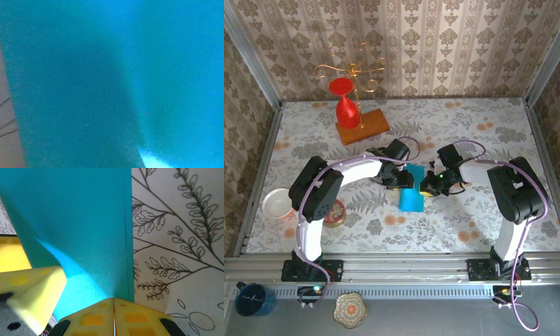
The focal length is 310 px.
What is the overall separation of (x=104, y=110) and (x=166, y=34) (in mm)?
27

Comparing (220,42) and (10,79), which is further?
(220,42)

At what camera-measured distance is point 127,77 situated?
0.083m

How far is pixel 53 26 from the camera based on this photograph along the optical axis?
72 mm

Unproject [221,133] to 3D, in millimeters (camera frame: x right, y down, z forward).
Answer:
(37, 17, 104)

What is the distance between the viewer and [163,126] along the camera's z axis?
0.092m

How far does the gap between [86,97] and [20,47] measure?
0.021 metres

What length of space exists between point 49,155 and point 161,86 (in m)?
0.037

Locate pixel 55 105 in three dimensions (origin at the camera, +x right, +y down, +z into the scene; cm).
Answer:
(-1.4, 0.5, 7.6)

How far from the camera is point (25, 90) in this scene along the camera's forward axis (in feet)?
0.242

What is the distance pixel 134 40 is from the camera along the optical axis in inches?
3.22

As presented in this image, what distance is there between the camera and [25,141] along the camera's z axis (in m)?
0.077

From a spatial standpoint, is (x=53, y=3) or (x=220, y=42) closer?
(x=53, y=3)

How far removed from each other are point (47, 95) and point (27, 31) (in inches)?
0.64

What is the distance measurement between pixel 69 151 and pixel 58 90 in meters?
0.017

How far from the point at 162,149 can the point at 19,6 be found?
0.189 ft

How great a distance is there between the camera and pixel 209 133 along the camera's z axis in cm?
10.1

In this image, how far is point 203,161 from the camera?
103mm

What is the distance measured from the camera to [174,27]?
0.087 m

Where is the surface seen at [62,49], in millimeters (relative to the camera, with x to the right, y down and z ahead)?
(-12, -8, 74)
